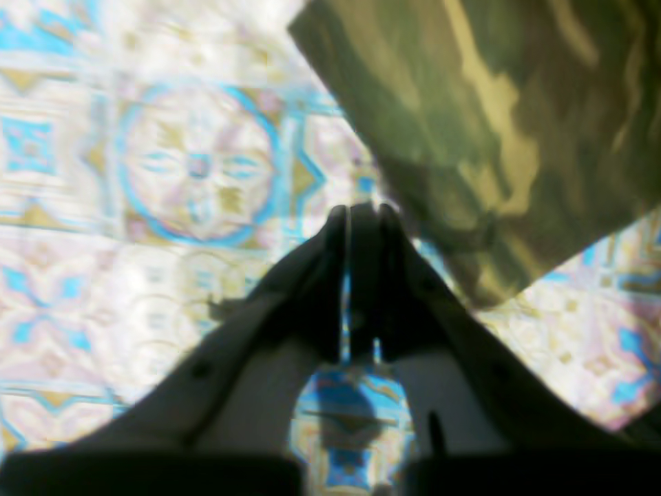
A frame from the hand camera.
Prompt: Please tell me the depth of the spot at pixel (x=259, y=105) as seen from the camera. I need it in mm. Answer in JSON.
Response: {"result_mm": 187}

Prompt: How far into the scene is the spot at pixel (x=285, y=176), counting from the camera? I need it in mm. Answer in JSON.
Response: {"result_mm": 193}

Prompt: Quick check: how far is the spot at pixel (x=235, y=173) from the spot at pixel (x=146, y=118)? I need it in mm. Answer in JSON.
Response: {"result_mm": 51}

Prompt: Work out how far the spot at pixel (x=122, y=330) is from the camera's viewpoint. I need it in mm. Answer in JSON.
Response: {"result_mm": 222}

